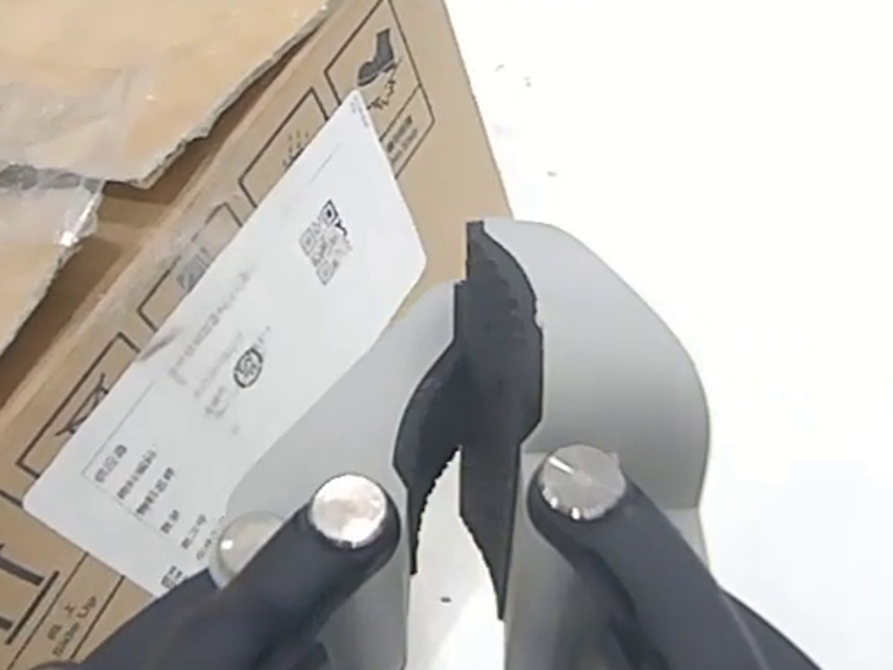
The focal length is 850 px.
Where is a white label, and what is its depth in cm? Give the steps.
Location: (307, 284)
Endpoints: (94, 555), (393, 176)
Apparent size = √((393 - 94)² + (555 - 176)²) = 483 px
Actual size ≈ 12.5 cm
Distance from the camera = focal length × actual size / apparent size = 850 × 12.5 / 483 = 22.0 cm
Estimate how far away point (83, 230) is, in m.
0.174
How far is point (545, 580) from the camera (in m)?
0.085
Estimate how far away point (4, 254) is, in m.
0.178
